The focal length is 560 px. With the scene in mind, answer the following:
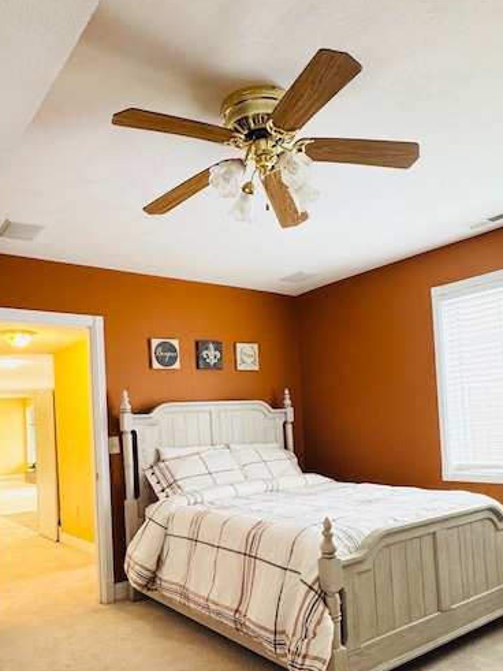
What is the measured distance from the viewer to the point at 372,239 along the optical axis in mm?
4082

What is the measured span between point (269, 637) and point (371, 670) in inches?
18.8

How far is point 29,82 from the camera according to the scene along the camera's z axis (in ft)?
5.66

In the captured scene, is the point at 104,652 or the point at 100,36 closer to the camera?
the point at 100,36

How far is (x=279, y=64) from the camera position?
212 cm

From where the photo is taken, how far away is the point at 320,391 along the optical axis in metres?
5.29

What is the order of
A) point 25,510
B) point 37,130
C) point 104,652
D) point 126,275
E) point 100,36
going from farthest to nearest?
point 25,510
point 126,275
point 104,652
point 37,130
point 100,36

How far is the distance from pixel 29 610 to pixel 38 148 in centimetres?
309

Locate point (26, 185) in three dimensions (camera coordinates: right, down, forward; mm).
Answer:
(-1134, -736, 3004)

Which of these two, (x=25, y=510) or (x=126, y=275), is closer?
(x=126, y=275)

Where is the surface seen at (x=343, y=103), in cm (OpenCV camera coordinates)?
(37, -91, 236)

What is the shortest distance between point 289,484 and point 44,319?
7.17 feet

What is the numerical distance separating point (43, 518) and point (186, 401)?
11.0ft

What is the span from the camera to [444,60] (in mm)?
2142

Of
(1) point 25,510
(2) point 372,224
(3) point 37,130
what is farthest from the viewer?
(1) point 25,510

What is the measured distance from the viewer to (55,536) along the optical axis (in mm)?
6299

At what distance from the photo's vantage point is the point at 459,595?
9.04 ft

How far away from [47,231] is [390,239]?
2321 millimetres

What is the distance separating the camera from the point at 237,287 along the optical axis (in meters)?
5.25

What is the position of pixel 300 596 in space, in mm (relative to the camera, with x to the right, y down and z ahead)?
(214, 1150, 2303)

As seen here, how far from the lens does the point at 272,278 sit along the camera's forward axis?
197 inches

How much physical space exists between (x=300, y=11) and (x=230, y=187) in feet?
1.92
